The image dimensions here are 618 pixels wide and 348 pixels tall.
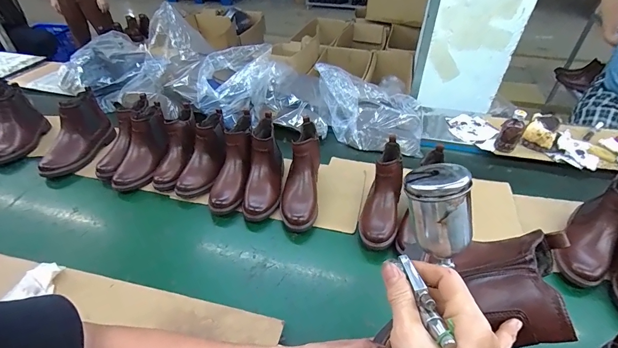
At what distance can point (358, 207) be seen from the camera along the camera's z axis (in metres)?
0.860

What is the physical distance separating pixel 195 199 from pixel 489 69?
161.7cm

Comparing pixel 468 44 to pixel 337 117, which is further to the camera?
pixel 468 44

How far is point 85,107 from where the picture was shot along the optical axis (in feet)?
3.332

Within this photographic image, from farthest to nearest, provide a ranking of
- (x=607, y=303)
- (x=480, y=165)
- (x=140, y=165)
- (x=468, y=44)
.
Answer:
(x=468, y=44)
(x=480, y=165)
(x=140, y=165)
(x=607, y=303)

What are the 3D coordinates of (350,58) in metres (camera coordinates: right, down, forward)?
(0.290, -0.799, 2.263)

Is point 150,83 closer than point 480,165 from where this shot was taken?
No

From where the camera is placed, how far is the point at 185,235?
82.2cm

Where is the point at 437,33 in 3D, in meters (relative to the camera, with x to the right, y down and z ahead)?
(0.641, -0.699, 1.626)

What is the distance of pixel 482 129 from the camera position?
3.588 feet

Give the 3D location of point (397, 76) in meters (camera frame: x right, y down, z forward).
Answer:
(0.653, -0.720, 2.417)

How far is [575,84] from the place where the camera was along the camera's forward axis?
6.982 feet

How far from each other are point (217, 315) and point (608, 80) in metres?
1.597

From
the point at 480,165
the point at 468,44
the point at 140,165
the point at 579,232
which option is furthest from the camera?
the point at 468,44

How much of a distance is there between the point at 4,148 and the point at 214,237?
749 mm

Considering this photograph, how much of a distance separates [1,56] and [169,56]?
0.916 meters

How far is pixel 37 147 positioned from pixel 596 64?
289.5cm

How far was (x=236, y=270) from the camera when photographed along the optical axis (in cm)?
74.0

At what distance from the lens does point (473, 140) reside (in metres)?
1.069

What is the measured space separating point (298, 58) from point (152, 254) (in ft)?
5.354

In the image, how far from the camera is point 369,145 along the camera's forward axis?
1.064m

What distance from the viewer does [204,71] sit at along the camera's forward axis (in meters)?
1.179
